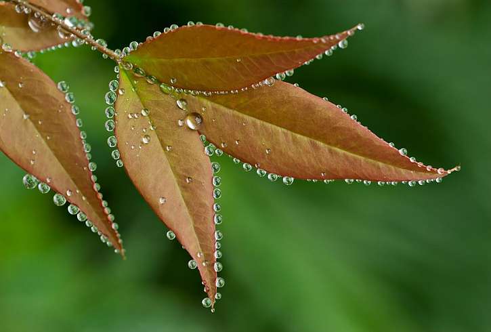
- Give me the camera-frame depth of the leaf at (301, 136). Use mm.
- Somewhere near 128 millimeters.
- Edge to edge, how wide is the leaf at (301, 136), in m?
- 0.013 meters
